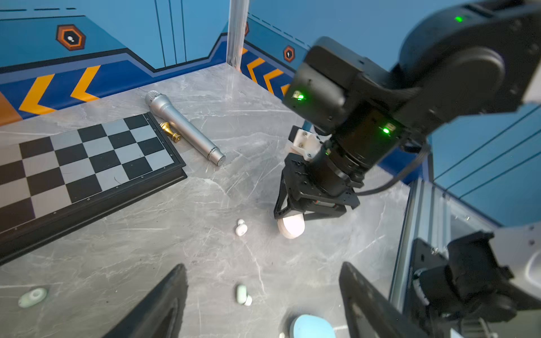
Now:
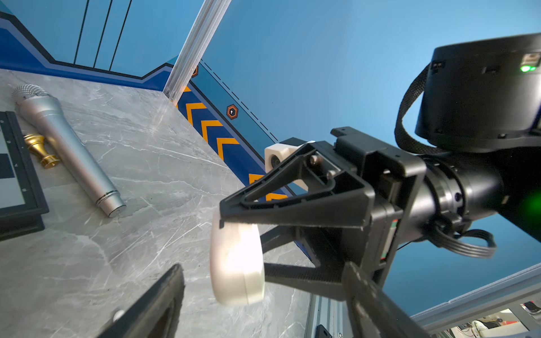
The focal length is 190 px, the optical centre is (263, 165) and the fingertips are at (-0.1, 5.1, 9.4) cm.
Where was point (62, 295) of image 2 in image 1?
[207, 211]
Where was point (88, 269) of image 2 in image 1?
[216, 197]
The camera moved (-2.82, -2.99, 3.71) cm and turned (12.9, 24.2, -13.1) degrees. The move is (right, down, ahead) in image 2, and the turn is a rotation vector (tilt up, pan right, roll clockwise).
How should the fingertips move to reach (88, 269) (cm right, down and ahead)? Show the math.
Match in image 1: (216, 197)
Lens distortion: small, but non-square pixels can throw off triangulation
Depth ≈ 23.5 cm
Right of the camera ≈ -21.7 cm
Down from the camera ≈ 12.1 cm
From the fingertips = (right, down, depth) − fingertips = (-21.7, 12.1, 23.5) − (-0.1, 5.1, 9.4) = (-21.6, 7.0, 14.1) cm
Between the fingers? no
